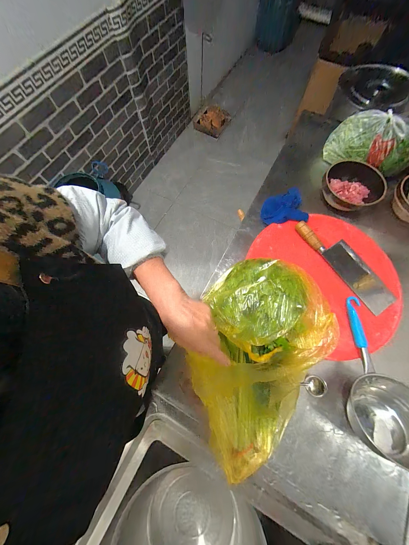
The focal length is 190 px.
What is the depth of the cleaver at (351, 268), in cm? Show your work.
Edges: (302, 221), (385, 309)
Physical size ≈ 33.2 cm
Size in the image = √((385 - 302)² + (309 - 221)²) = 121 px
Depth = focal length × physical size / size in the image = 190 × 33.2 / 121 = 52.1 cm
